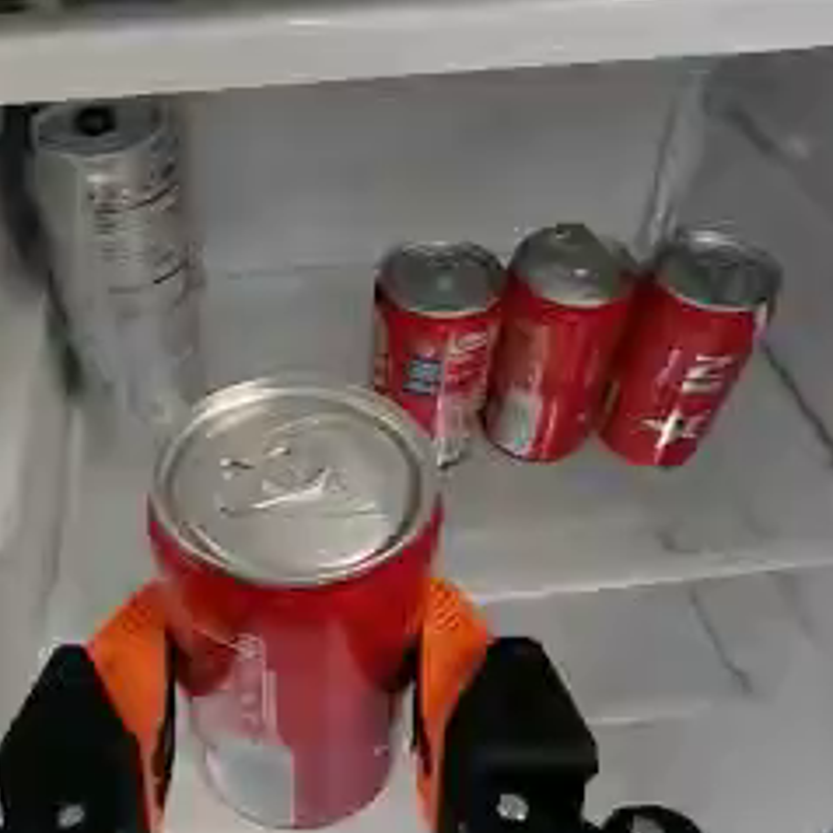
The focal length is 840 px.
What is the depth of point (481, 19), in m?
0.192
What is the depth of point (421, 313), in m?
0.348
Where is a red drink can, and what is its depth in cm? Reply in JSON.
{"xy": [568, 278], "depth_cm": 35.6}
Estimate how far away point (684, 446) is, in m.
0.406
